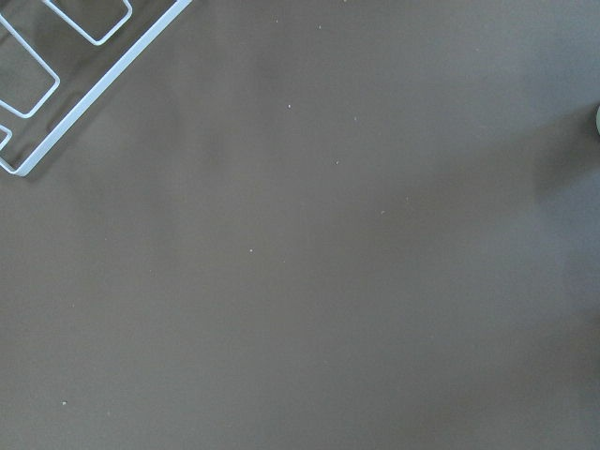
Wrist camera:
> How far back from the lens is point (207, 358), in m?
0.376 meters
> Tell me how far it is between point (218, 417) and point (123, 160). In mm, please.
238 millimeters
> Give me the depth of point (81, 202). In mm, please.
378 millimeters
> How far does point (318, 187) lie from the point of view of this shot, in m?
0.388 meters
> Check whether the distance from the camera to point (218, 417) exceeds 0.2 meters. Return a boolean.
true
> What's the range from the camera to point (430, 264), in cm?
39.0 centimeters
